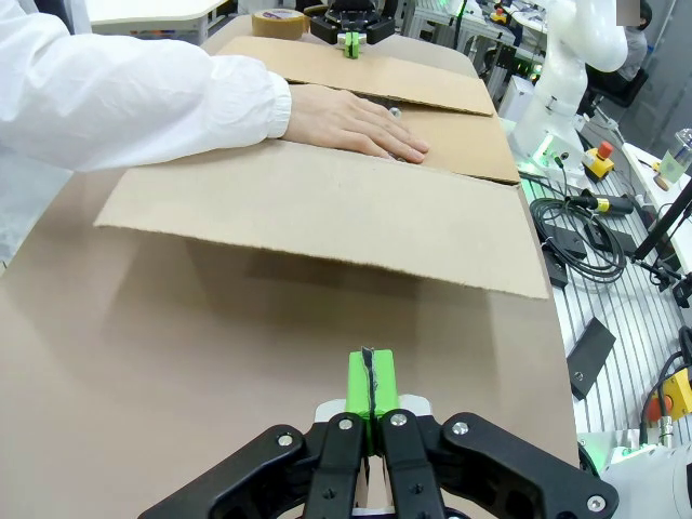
Roughly how far is point column 171, row 281 from point column 318, row 103 in the actual scene? Answer: About 21.3 cm
How do point column 646, row 217 and point column 130, row 323 compare, which is closer to the camera? Answer: Point column 130, row 323
depth of point column 635, row 248 Answer: About 70.9 cm
Tell me how far it is between point column 317, row 79 and point column 635, row 248. Answer: About 76.4 cm
Is it point column 443, row 64 or point column 318, row 103 that's farther from the camera? Answer: Point column 443, row 64
